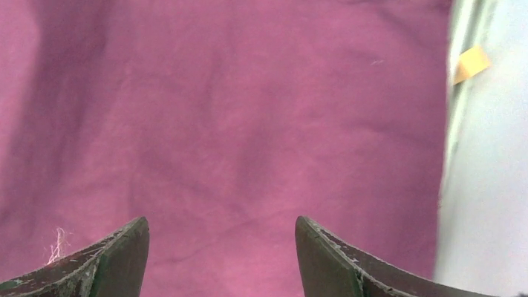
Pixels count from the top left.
1. Estimate the left/right move needed to align the gripper with the cloth at x=220, y=116. I need it in inches. Use signs: + is right.
-0.2
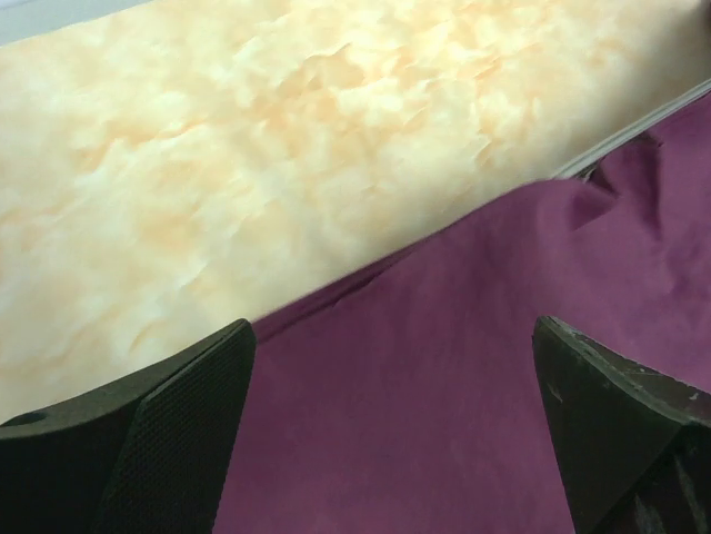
2. Estimate the left/right move needed to align the gripper with the purple cloth at x=691, y=260. I need it in inches. Use signs: + is right.
+7.5
